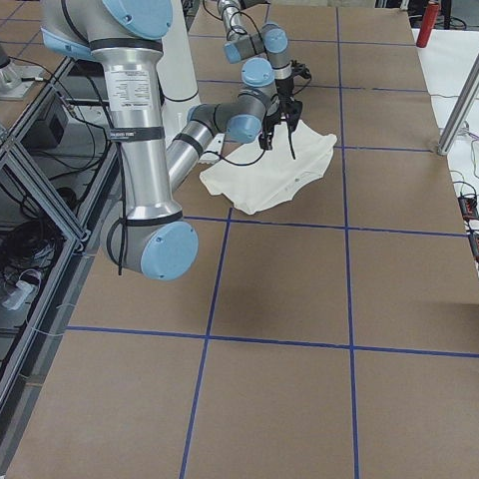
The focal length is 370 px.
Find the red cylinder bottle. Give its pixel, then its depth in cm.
(424, 34), 205.0 cm
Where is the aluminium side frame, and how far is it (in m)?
(29, 189), 1.724 m
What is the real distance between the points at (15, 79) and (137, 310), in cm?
139.3
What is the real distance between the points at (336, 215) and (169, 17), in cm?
82.0
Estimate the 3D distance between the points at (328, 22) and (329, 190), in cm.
125.7
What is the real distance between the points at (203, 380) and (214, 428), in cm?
11.8
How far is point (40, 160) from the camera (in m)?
2.420
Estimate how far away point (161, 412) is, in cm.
91.1
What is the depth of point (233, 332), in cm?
102.9
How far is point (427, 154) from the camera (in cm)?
143.8
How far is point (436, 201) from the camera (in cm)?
130.5
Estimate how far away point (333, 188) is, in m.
1.342
